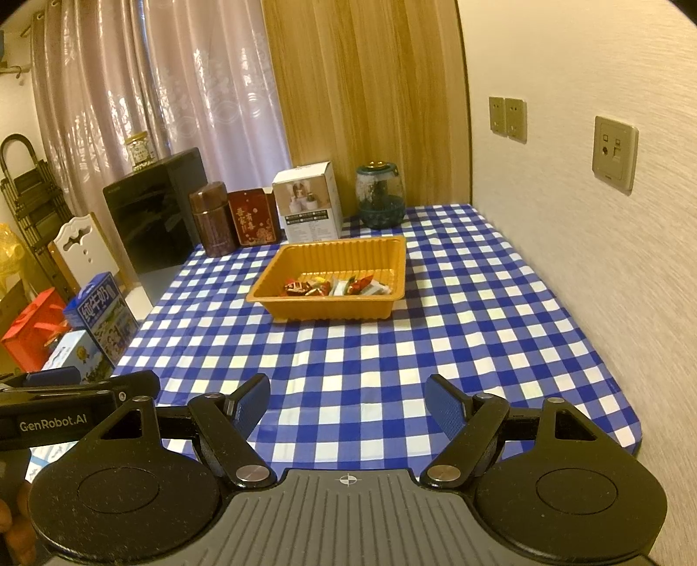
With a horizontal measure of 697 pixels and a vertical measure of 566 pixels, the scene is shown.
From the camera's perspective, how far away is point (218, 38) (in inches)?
46.88

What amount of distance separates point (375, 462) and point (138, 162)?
3.946 ft

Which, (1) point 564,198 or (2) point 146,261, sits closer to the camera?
(1) point 564,198

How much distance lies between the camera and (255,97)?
1.402m

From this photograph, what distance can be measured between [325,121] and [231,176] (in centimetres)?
108.1

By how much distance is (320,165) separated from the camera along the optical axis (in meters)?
0.774

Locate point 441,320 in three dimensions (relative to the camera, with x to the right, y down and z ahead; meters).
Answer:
(0.151, 0.030, 0.517)

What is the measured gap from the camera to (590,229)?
388 mm

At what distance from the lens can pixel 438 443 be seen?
1.103ft

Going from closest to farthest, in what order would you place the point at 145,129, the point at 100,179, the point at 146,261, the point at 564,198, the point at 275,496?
the point at 275,496 → the point at 564,198 → the point at 146,261 → the point at 145,129 → the point at 100,179

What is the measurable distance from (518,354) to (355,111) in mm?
707

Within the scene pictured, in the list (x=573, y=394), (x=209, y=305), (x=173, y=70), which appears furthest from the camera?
(x=173, y=70)

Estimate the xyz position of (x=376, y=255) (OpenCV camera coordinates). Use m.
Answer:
(0.057, -0.094, 0.665)

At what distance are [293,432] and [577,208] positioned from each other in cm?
53.4

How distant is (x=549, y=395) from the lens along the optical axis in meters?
0.353

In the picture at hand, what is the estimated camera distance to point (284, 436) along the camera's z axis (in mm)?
375

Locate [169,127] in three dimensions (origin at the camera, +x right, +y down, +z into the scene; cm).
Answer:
(-100.5, -97.9, 144.0)

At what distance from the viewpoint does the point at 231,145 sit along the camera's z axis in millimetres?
1557

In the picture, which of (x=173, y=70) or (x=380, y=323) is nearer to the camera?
(x=380, y=323)

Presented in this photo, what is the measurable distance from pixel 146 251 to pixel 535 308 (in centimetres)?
123.3

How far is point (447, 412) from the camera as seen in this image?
101mm

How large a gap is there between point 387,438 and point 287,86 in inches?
32.66

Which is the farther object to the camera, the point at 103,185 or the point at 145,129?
the point at 103,185
